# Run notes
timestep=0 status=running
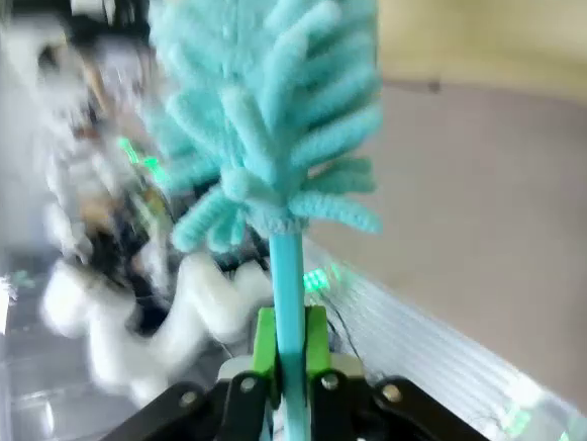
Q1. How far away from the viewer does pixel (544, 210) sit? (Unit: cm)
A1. The depth is 44.6cm.

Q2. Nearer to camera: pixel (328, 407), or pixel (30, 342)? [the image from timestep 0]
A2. That's pixel (328, 407).

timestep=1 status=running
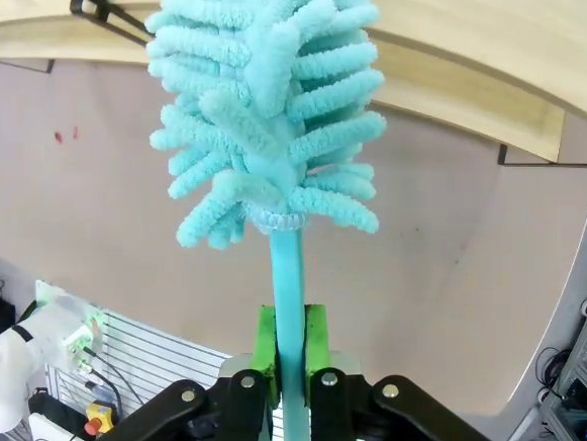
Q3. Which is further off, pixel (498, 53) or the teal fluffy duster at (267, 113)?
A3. Pixel (498, 53) is further.

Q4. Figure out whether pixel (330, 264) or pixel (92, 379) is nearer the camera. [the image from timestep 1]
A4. Pixel (330, 264) is in front.

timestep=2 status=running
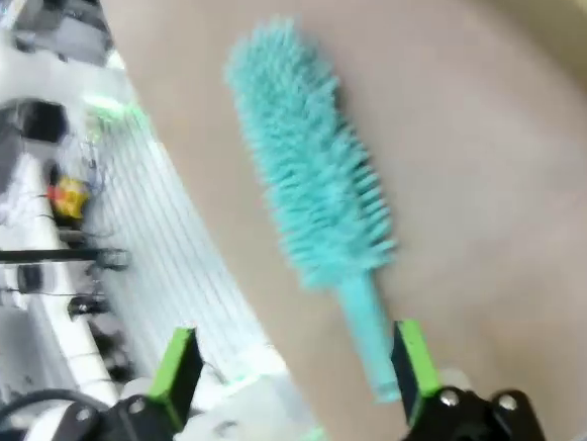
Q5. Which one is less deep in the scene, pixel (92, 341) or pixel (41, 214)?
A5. That's pixel (92, 341).

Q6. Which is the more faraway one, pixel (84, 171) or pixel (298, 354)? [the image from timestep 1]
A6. Looks like pixel (84, 171).

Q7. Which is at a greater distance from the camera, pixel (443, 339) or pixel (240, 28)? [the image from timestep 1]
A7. Pixel (443, 339) is the more distant one.

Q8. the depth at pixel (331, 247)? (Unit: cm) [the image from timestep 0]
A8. Around 84.9cm.

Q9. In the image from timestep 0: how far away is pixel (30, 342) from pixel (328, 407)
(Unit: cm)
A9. ~516.1cm

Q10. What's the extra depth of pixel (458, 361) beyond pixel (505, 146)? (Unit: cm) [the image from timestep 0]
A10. Pixel (458, 361) sits 27.2cm further back.

